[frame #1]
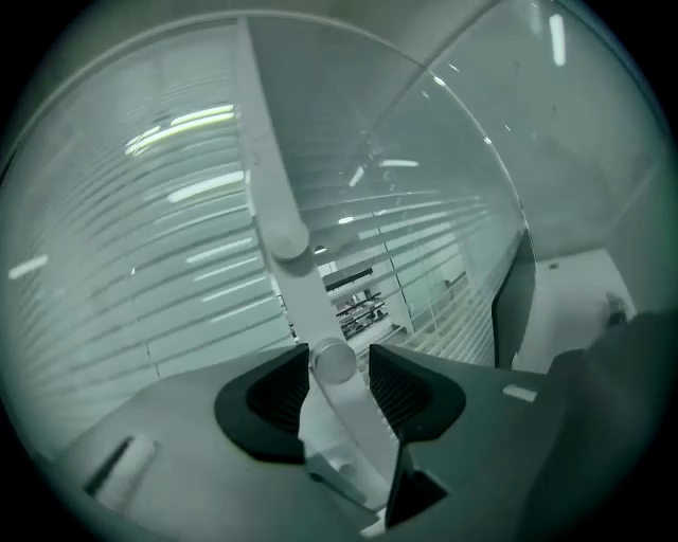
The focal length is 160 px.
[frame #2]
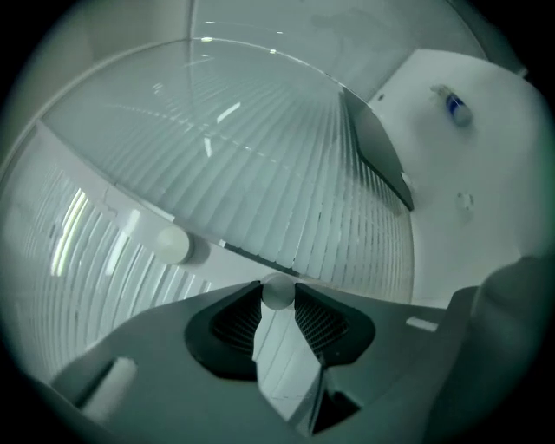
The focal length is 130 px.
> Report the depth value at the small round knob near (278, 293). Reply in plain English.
Around 4.0 in.
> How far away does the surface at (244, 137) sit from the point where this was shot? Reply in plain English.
It's 7.2 in away.
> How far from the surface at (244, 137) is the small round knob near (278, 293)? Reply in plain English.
Best guess: 8.5 in.
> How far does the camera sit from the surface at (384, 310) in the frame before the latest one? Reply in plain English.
6.7 in from the camera.
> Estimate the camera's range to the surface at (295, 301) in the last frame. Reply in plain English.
Maybe 4.0 in.
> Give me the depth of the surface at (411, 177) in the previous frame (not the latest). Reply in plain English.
Depth: 8.8 in.
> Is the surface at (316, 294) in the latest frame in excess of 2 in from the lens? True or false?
true
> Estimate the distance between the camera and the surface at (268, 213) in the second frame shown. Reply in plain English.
Around 6.2 in.
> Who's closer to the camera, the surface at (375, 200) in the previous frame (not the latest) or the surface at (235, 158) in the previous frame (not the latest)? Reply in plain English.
The surface at (235, 158) in the previous frame (not the latest) is closer to the camera.
